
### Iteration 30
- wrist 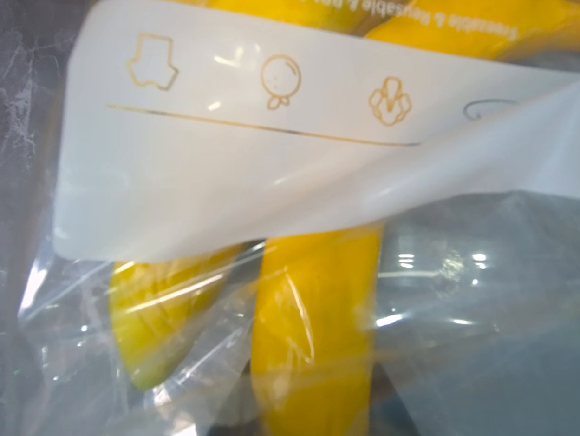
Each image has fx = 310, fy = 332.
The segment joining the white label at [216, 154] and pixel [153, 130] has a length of 14 mm.

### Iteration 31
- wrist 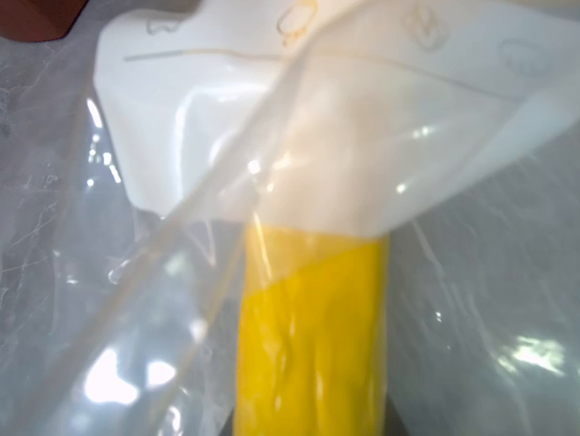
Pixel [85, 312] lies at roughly 157 mm from the camera.
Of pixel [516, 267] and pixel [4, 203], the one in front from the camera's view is pixel [516, 267].
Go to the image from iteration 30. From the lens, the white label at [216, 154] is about 72 mm away.

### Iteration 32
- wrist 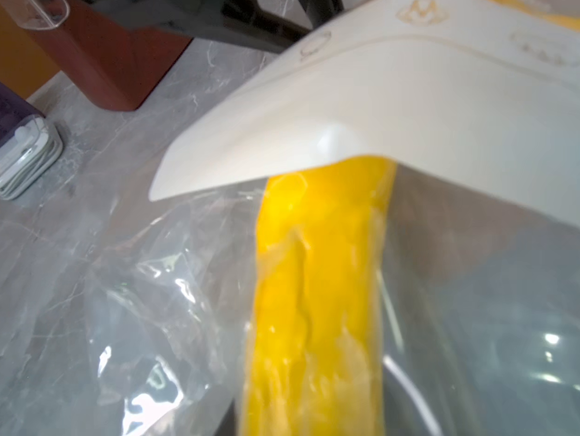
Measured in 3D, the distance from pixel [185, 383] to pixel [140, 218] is 98 mm.
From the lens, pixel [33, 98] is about 361 mm away.
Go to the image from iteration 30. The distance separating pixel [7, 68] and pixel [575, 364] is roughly 291 mm.
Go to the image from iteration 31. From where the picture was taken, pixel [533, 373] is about 95 mm away.
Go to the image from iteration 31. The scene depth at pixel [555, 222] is 103 mm.
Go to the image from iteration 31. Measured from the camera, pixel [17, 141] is 213 mm away.
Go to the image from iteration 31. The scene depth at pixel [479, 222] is 111 mm.
